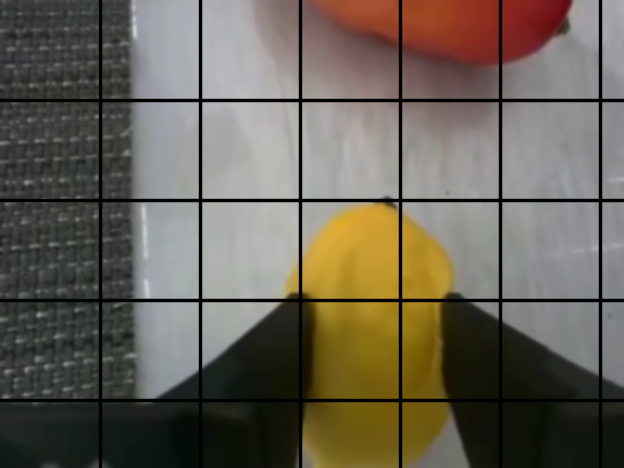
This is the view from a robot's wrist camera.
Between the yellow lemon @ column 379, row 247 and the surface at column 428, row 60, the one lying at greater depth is the surface at column 428, row 60.
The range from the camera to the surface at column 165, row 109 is 149 mm.
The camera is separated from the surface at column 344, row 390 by 95 mm.
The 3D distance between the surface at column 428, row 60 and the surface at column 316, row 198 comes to 72 mm.
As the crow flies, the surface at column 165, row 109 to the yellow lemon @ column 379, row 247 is 91 mm.
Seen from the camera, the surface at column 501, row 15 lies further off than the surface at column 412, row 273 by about 30 mm.
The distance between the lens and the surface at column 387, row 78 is 161 mm.
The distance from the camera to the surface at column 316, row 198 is 144 mm.
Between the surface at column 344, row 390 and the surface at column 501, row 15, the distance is 118 mm.
